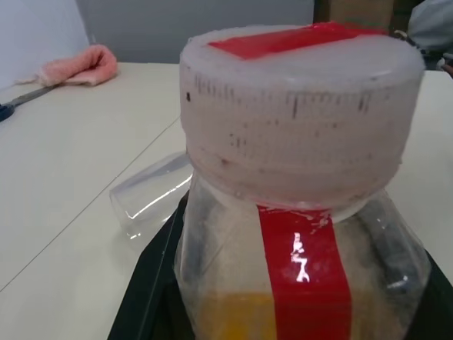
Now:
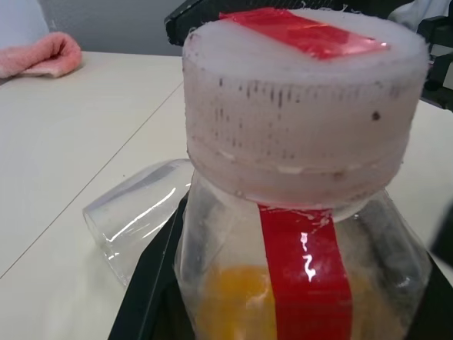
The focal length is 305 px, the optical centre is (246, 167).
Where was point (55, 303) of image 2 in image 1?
[84, 275]
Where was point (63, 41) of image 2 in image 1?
[101, 53]
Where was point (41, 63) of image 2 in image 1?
[81, 73]
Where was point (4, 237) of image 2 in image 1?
[44, 219]
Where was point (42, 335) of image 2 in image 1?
[72, 300]
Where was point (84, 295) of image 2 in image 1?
[109, 270]
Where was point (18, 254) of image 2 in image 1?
[55, 233]
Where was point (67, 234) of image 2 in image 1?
[97, 218]
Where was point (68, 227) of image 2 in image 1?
[98, 212]
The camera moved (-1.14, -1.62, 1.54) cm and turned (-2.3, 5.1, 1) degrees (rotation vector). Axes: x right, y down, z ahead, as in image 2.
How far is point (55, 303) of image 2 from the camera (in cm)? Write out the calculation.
Match in image 1: (84, 275)
Lens distortion: small
Without the rotation = (84, 275) rotated by (2.3, -5.1, -1) degrees = (52, 270)
Disparity in y = 270 - 303 = -33 px
Pixels from centre = 270 - 167 = 103 px
Depth = (focal length * move down - pixels from centre * move ahead) / disparity = (305 * (-1.62) - 103 * 1.54) / (-33) = (-494.1 - 158.62) / (-33) = -652.72 / (-33) = 19.8 cm
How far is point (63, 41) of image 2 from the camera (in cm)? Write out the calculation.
Match in image 1: (101, 53)
Lens distortion: small
Without the rotation = (101, 53) rotated by (2.3, -5.1, -1) degrees = (61, 36)
Disparity in y = 36 - 41 = -5 px, too small to triangulate
Depth by eye ~ 54.5 cm
